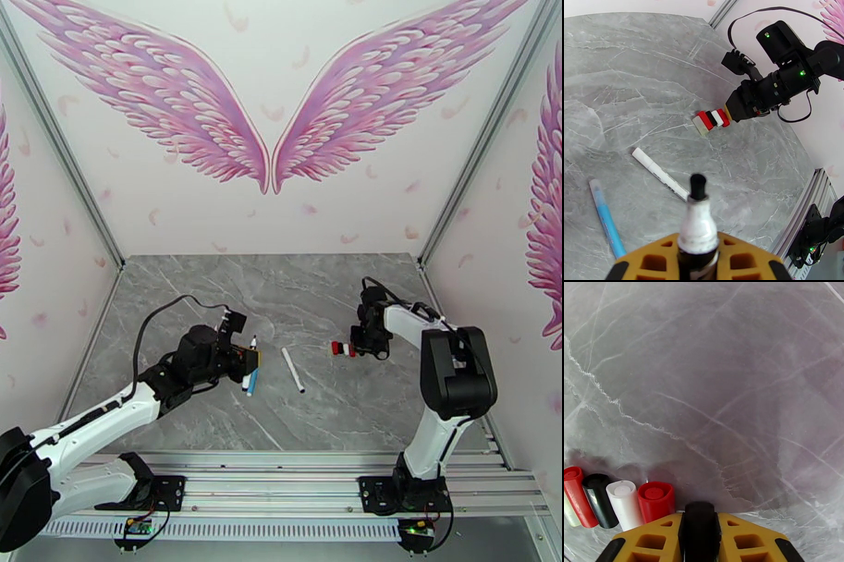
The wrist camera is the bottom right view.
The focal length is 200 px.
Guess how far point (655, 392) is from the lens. It's roughly 8.1 cm from the lens.
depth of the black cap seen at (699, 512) Somewhere near 8.2 cm.
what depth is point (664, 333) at I'd estimate 7.4 cm.
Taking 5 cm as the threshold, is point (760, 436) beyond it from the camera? Yes.
